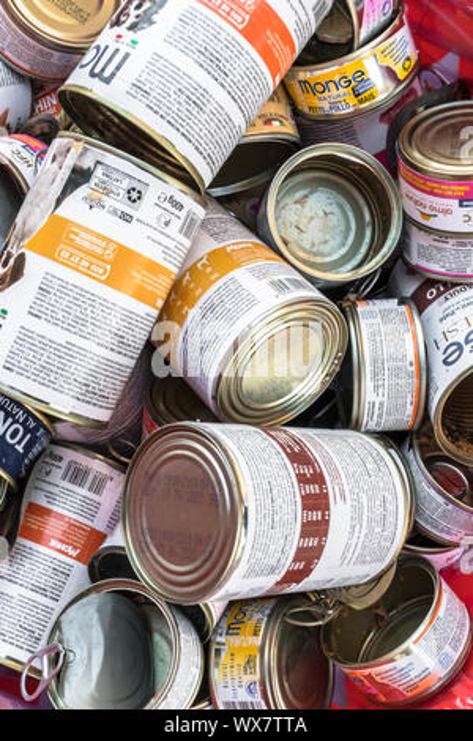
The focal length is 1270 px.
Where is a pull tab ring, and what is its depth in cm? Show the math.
Pixel: (44, 670)
Endpoints: (24, 699), (59, 644)
Size in pixels = sqrt((59 - 24)^2 + (699 - 644)^2) = 65 px
Real size: about 2.9 cm
Depth = focal length * real size / size in pixels = 1270 * 2.9 / 65 = 56.7 cm
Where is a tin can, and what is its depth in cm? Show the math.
Pixel: (262, 511)
Endpoints: (123, 517), (410, 505)
Size in pixels = sqrt((410 - 123)^2 + (517 - 505)^2) = 287 px
Real size: about 11.9 cm
Depth = focal length * real size / size in pixels = 1270 * 11.9 / 287 = 52.7 cm
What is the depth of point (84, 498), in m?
0.60
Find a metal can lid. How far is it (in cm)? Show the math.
Pixel: (183, 513)
Endpoints: (182, 424), (183, 603)
Size in pixels = sqrt((183 - 182)^2 + (603 - 424)^2) = 179 px
Real size: about 7.3 cm
Depth = focal length * real size / size in pixels = 1270 * 7.3 / 179 = 51.8 cm
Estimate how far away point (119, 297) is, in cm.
54.0
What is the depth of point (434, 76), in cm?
65.6
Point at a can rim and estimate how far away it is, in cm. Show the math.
Pixel: (137, 126)
Endpoints: (60, 89), (204, 188)
Size in pixels = sqrt((204 - 60)^2 + (188 - 89)^2) = 175 px
Real size: about 7.5 cm
Depth = focal length * real size / size in pixels = 1270 * 7.5 / 175 = 54.4 cm
